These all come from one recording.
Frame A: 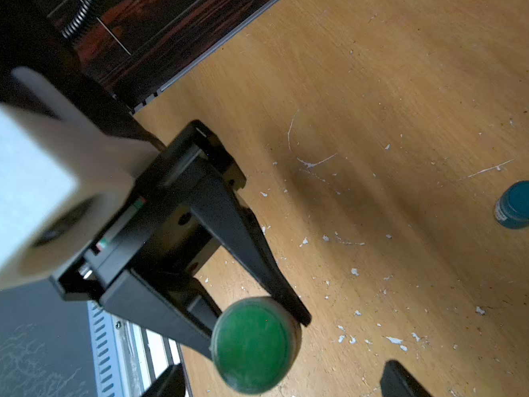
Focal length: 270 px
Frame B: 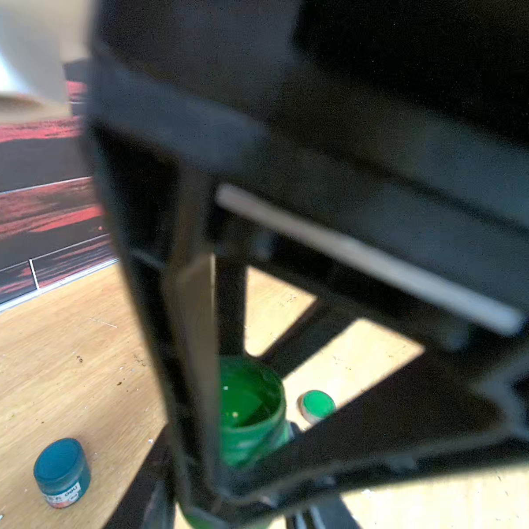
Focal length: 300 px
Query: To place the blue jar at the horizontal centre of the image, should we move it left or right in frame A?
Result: left
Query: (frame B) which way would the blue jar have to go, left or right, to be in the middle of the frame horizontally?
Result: right
